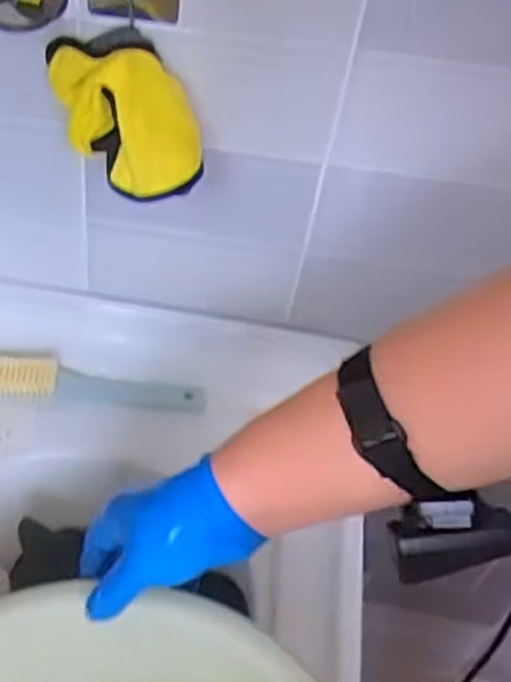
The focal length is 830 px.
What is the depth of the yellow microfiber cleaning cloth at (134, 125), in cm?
63.7
